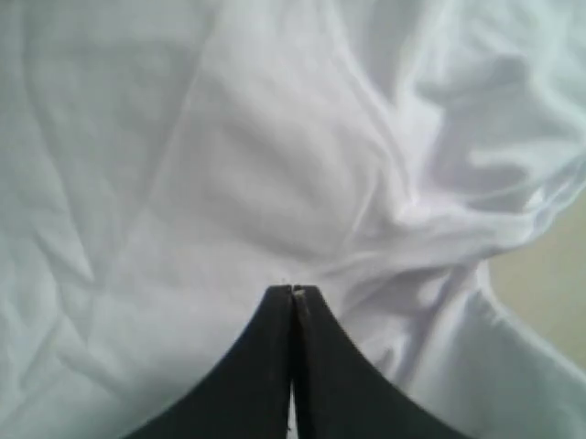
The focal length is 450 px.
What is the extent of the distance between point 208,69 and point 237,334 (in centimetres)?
11.4

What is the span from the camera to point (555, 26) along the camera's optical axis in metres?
0.20

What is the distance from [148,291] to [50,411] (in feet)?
0.22

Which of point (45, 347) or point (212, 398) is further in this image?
point (45, 347)

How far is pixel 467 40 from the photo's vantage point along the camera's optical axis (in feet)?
0.63

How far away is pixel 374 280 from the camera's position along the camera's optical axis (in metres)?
0.20

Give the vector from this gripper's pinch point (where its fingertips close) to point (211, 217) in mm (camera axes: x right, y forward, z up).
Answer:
(-36, 73, 24)

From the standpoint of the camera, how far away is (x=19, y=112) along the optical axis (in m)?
0.18

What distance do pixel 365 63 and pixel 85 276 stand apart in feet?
0.48

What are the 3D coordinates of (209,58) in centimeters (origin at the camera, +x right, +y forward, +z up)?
(-3.4, 18.5, 5.7)

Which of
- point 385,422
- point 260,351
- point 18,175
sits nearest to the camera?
point 385,422

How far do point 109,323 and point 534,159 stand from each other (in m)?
0.19

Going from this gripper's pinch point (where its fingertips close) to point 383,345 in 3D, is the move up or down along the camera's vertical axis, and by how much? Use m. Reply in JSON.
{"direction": "down", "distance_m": 0.035}

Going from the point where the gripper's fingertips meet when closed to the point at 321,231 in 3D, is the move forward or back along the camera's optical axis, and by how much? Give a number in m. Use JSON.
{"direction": "forward", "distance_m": 0.076}

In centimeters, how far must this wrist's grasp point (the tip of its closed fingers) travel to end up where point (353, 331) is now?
9.5

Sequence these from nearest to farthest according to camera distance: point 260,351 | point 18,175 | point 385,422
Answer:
1. point 385,422
2. point 260,351
3. point 18,175

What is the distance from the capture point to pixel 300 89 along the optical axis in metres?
0.19

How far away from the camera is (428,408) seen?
0.21 metres

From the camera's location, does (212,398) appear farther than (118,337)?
No

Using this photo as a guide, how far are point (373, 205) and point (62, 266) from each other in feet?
0.43

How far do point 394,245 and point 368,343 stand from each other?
0.154 ft

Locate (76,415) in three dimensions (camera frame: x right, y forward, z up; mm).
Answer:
(-93, 197, -94)

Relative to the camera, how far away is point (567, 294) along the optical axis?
8.48 inches

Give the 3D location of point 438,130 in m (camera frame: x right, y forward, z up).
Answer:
(0.065, 0.201, 0.031)

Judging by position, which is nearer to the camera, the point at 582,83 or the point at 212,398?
the point at 212,398

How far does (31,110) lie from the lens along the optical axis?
0.592 ft

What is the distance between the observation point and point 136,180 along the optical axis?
0.19 metres
